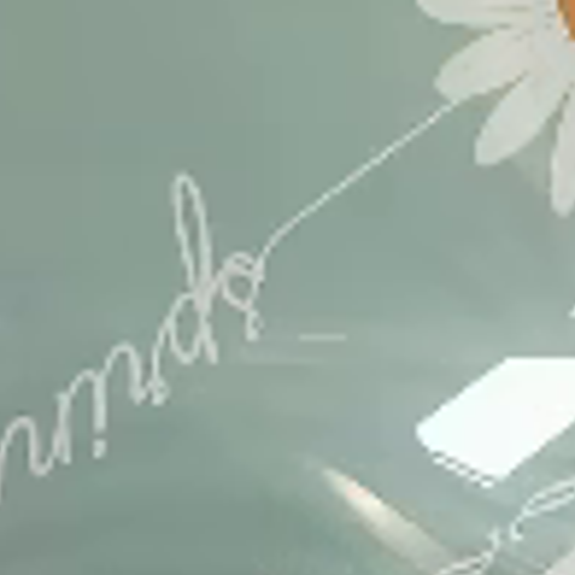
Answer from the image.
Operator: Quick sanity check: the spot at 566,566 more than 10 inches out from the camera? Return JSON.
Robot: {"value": true}
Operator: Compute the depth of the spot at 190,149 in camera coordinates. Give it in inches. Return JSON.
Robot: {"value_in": 13.4}
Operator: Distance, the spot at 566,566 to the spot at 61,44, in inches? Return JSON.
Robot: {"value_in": 8.2}
